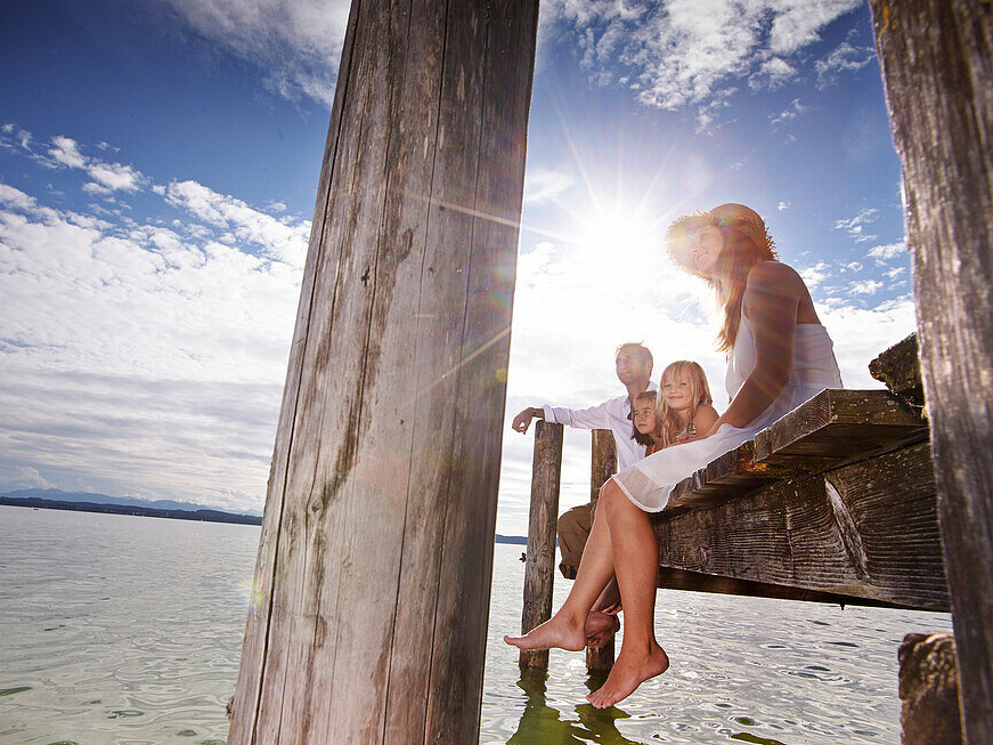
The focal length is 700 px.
Find the distance between the point at 502,49 and the wooden post in water near 540,536. Reply in plain English.
As the crow flies, the point at 502,49 to the wooden post in water near 540,536 is 2785 mm.
How far is the wooden post in water near 540,536 from where the picture was taken? Reply in plain English.
The scene depth at the wooden post in water near 540,536 is 3479 mm.
Who's closer to the camera, the point at 677,387 or the point at 502,49? Reply in plain English.
Measured from the camera, the closer of the point at 677,387 and the point at 502,49 is the point at 502,49.
How far would I have to move to get from the point at 930,699 to the point at 463,65 in a straight line? Reply in plain English.
The real-world distance between the point at 930,699 and the point at 463,65 is approximately 877 mm.
